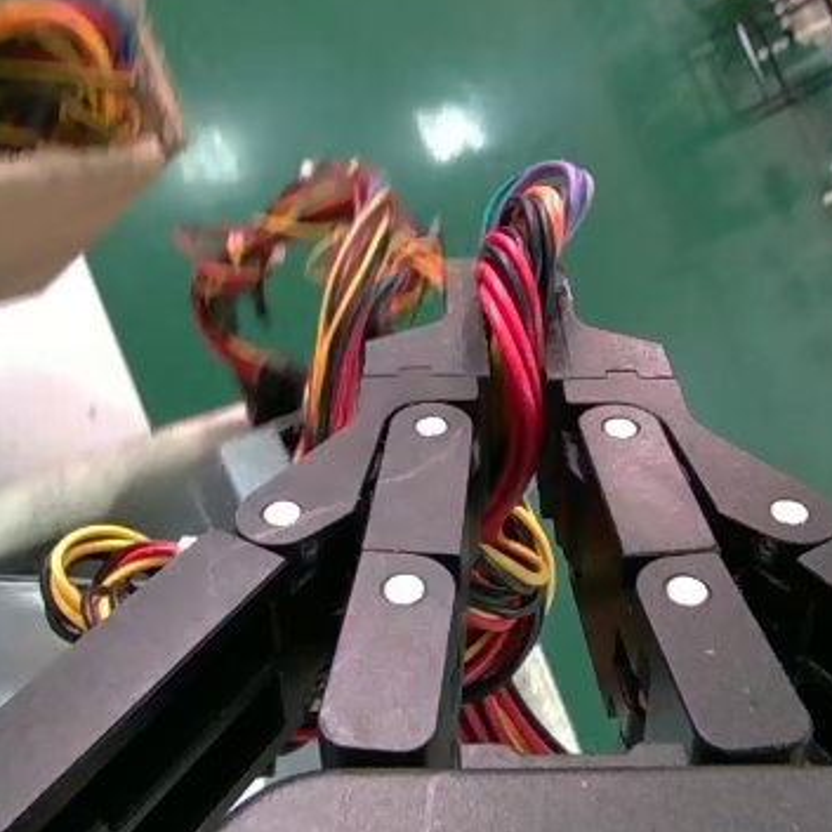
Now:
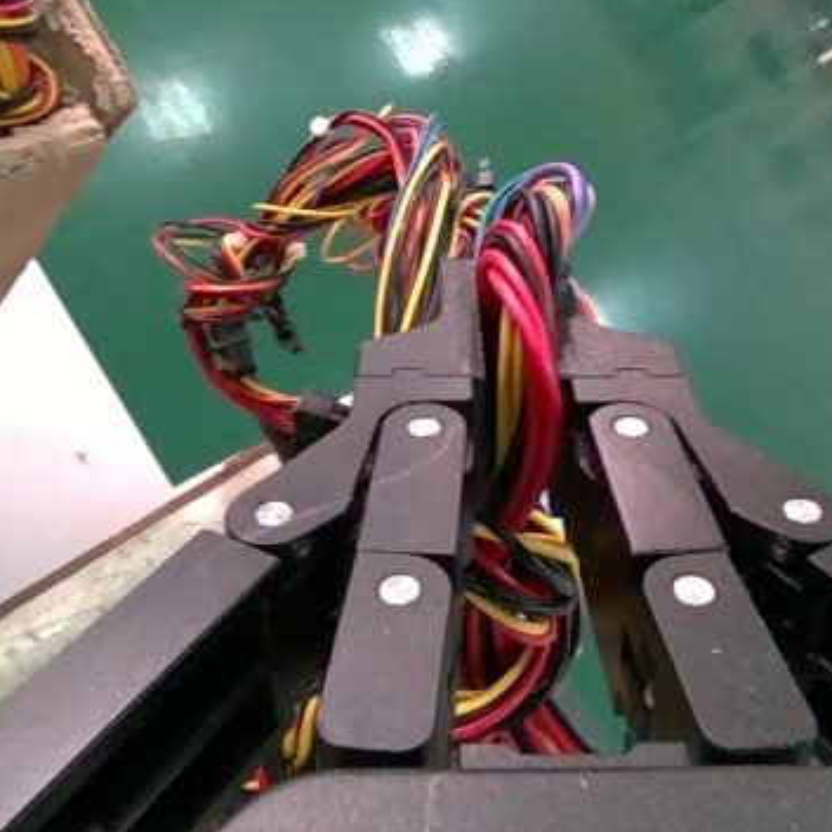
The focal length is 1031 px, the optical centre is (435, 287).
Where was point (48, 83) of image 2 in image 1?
[134, 119]
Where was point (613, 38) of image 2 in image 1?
[631, 151]
